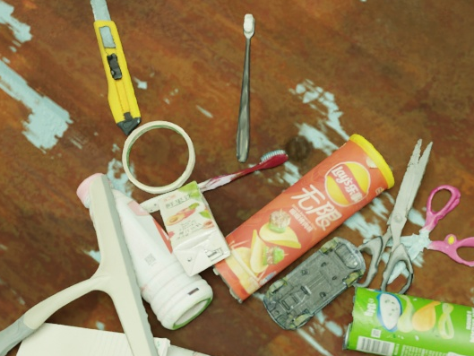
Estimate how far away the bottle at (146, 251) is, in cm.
92.7
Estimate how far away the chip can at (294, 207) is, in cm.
90.1
